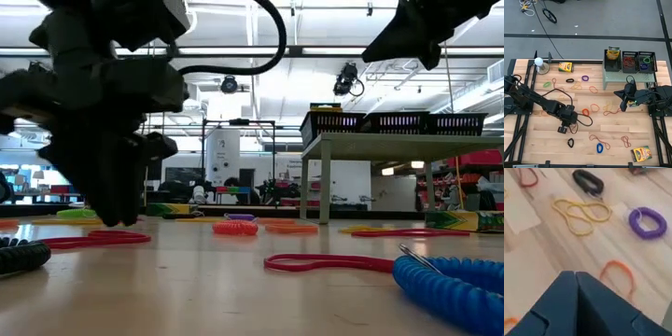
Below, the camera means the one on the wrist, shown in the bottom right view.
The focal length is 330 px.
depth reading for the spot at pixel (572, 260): 406 millimeters
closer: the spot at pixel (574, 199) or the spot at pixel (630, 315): The spot at pixel (630, 315)
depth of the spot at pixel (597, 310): 78 millimeters
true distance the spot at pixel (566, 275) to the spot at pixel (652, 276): 303 millimeters
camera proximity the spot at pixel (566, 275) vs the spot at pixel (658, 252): The spot at pixel (566, 275)
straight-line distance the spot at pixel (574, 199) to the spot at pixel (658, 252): 144 millimeters
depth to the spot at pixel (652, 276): 395 millimeters
